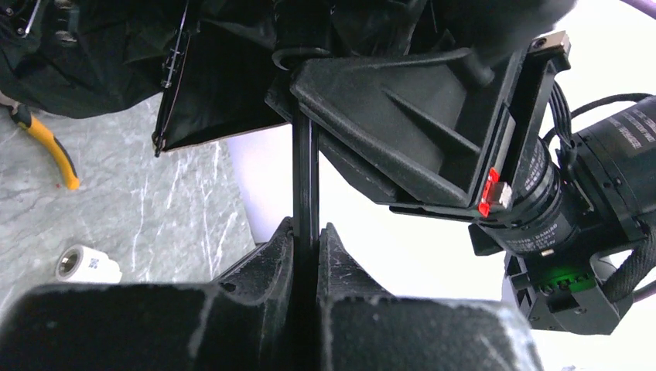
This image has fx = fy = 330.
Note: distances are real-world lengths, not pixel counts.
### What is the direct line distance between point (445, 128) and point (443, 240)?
Approximately 0.528 meters.

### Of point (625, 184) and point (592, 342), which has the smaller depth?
Should be point (625, 184).

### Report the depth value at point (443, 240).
0.608 meters from the camera.

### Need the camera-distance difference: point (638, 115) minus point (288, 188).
Around -0.511 meters, I think.

